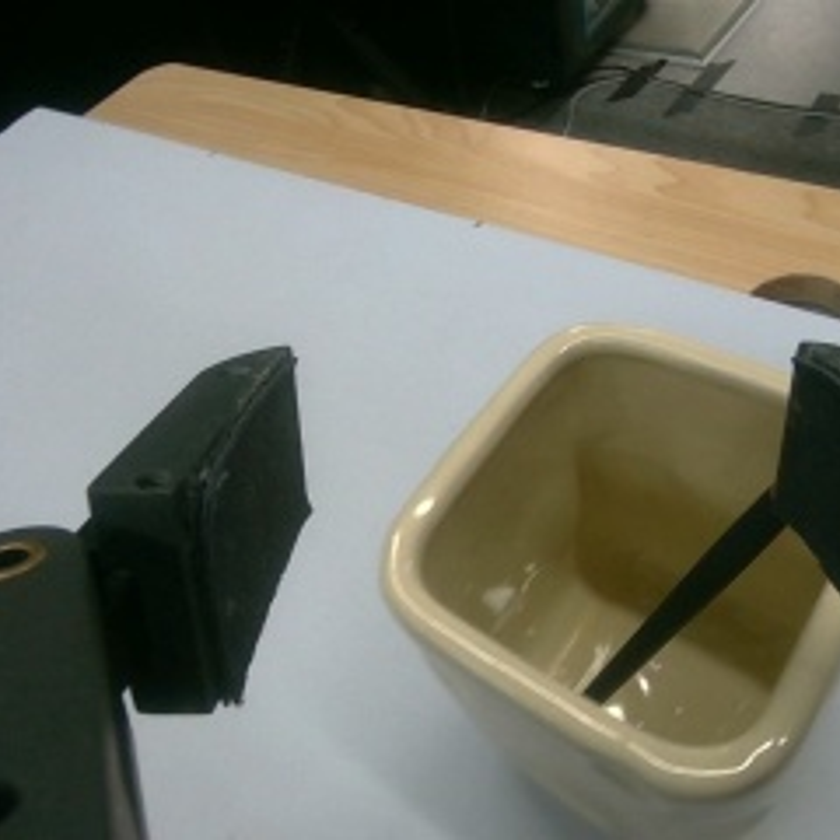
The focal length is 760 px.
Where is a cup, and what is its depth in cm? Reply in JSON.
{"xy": [624, 736], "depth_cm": 11.7}
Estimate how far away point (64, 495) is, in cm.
31.6
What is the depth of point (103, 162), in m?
0.48
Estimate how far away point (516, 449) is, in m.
0.17
